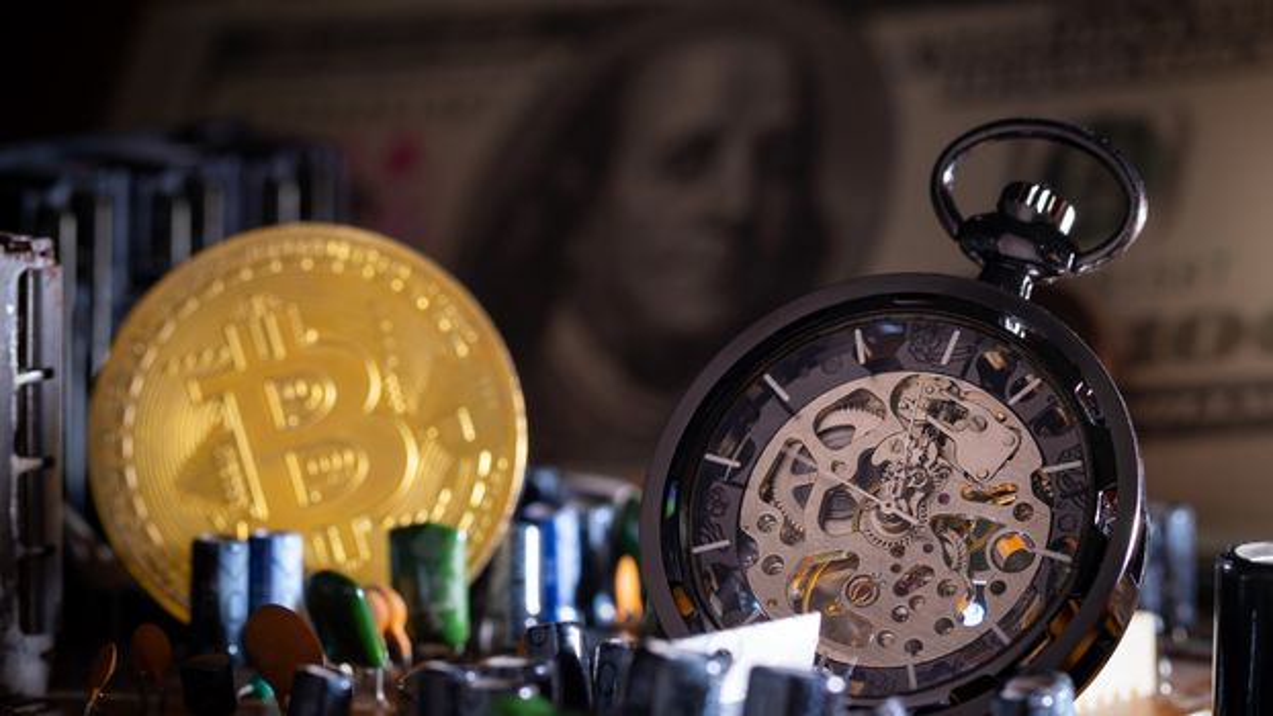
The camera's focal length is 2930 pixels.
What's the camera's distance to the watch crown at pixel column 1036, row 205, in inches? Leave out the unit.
9.4
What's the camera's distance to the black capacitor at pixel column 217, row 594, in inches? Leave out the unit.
10.6
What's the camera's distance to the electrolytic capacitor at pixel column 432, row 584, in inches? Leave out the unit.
10.7
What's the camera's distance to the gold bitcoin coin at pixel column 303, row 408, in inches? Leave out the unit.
11.2
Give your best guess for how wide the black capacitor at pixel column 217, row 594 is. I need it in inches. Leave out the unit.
0.2
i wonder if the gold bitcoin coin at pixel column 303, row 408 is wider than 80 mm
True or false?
false
